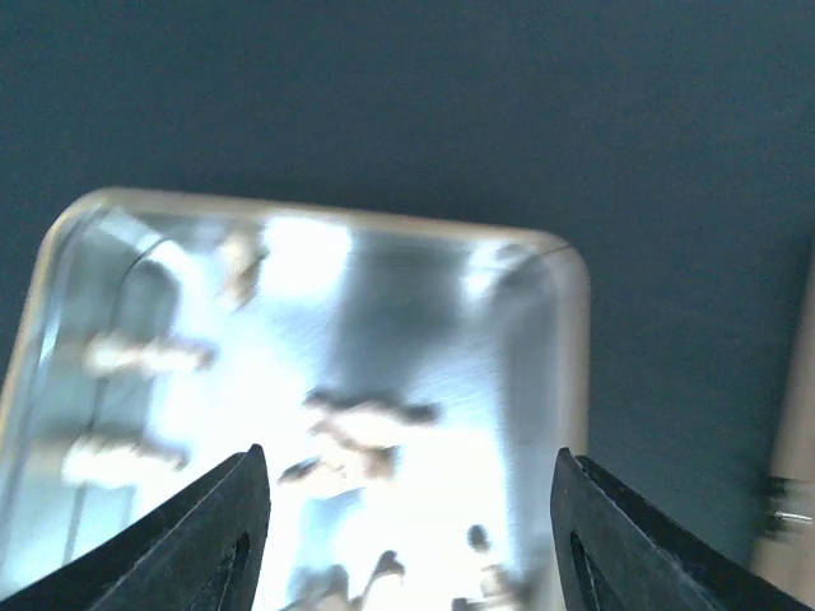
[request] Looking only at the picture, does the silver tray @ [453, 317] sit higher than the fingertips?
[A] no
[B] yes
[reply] B
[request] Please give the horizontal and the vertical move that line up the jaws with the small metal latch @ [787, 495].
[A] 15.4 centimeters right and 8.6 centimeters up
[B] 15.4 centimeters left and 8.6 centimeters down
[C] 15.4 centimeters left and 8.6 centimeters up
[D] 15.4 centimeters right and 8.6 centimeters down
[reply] D
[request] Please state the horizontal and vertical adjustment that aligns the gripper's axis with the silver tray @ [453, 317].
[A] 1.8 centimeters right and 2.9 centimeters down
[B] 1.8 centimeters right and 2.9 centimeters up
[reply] A
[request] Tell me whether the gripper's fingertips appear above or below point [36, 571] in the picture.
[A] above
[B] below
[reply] A
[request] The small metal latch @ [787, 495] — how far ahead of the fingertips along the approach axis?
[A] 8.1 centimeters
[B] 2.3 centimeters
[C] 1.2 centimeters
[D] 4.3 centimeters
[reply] A
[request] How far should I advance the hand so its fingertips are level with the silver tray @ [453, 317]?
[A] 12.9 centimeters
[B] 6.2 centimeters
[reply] A
